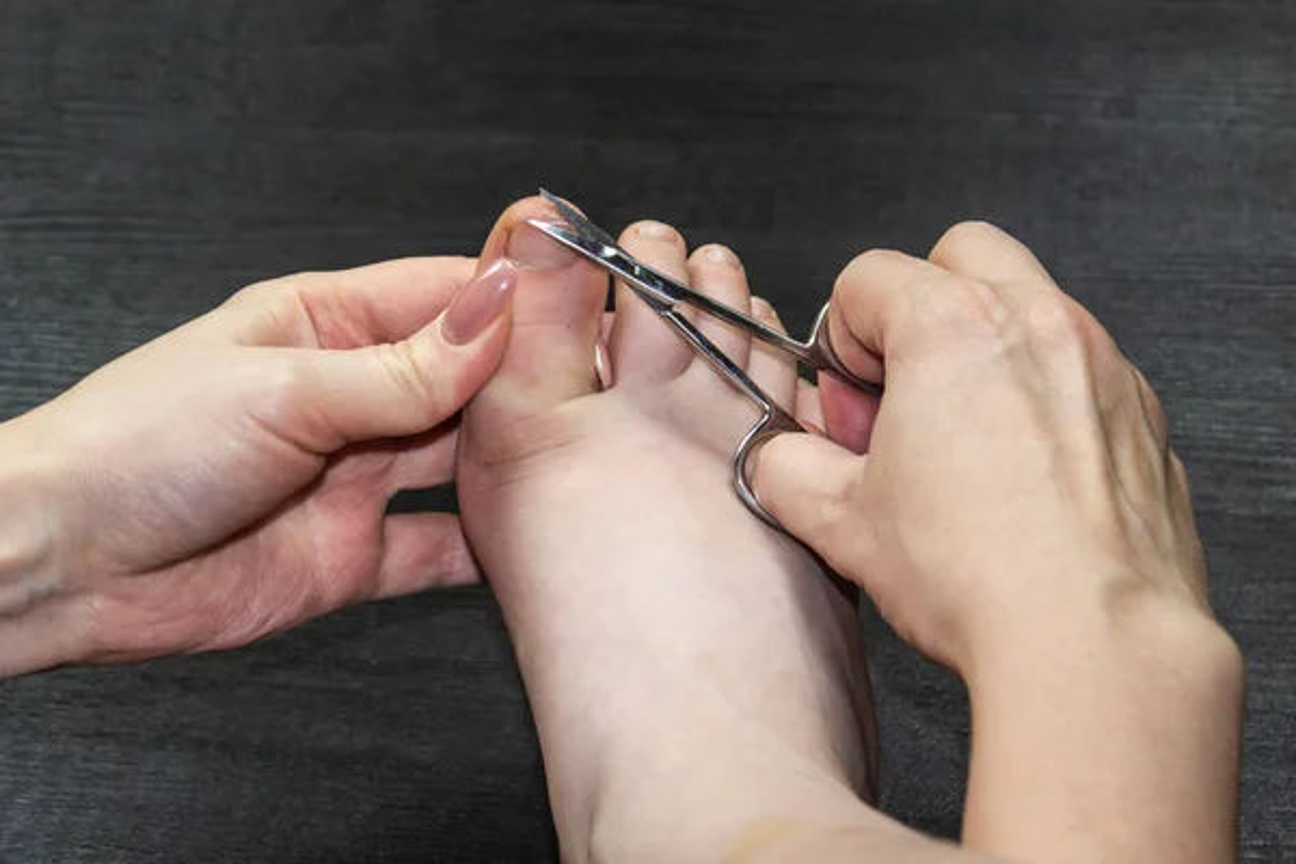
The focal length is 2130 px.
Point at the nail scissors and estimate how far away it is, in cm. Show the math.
Position in the image: (705, 346)
Edge pixels: (541, 191), (804, 428)
Size in pixels = sqrt((804 - 541)^2 + (428 - 191)^2) = 354 px
True size ≈ 7.9 cm
Depth = focal length * true size / size in pixels = 2130 * 7.9 / 354 = 47.5 cm
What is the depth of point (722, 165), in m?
0.660
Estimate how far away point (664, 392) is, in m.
0.509
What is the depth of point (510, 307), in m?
0.485
